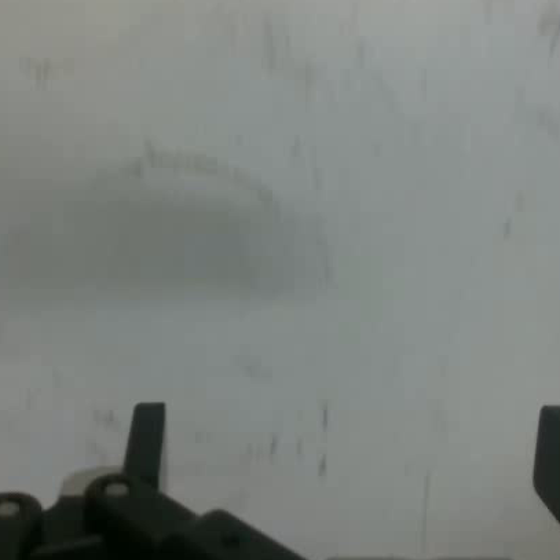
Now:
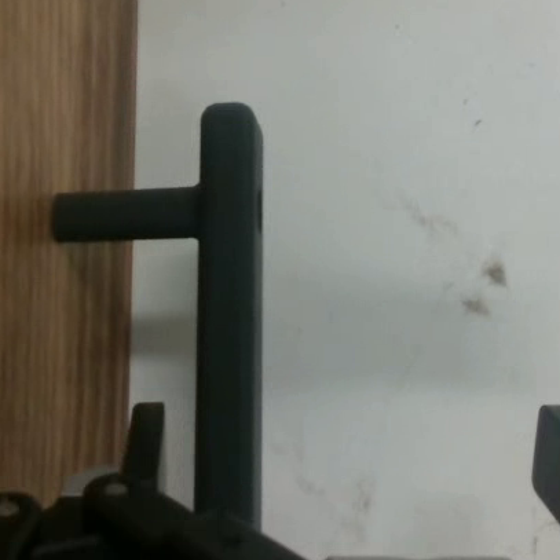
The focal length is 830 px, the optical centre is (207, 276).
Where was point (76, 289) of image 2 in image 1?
out of view
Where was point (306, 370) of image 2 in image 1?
out of view
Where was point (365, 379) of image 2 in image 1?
out of view
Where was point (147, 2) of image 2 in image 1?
out of view
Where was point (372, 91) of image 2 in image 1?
out of view
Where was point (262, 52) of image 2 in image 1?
out of view
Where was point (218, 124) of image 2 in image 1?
out of view
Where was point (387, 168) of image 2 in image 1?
out of view
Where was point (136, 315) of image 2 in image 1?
out of view
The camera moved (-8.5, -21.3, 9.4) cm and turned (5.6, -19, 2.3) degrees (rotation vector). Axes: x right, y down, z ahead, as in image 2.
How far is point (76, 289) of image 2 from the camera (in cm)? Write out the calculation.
Same point in image 1: out of view, so can't triangulate
Depth by eye: about 23.8 cm
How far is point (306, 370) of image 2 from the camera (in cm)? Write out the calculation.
Same point in image 1: out of view, so can't triangulate
Depth by eye: about 26.9 cm
